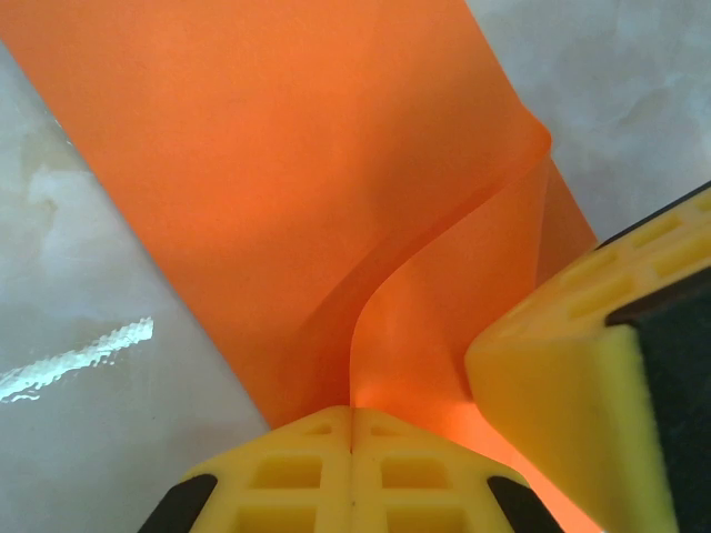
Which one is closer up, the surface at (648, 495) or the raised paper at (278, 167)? surface at (648, 495)
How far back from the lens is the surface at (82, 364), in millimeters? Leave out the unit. 82
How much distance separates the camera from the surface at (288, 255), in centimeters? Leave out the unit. 9.3
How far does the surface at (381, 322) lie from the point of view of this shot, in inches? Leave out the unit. 3.8
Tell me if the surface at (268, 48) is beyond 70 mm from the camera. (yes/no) Yes
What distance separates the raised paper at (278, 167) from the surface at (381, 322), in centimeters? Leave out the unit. 4.0
